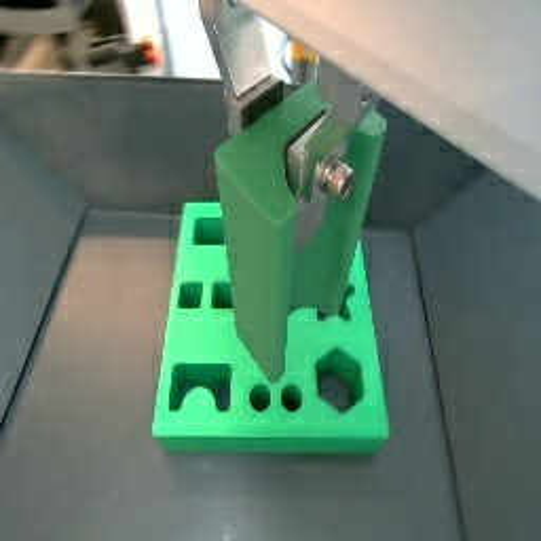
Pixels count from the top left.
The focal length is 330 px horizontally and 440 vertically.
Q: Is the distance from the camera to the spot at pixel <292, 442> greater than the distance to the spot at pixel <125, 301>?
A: No.
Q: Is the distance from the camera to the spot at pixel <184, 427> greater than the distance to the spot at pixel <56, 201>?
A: No.
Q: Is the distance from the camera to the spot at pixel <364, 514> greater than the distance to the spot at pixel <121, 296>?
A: No.
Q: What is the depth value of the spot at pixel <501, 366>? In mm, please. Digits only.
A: 334
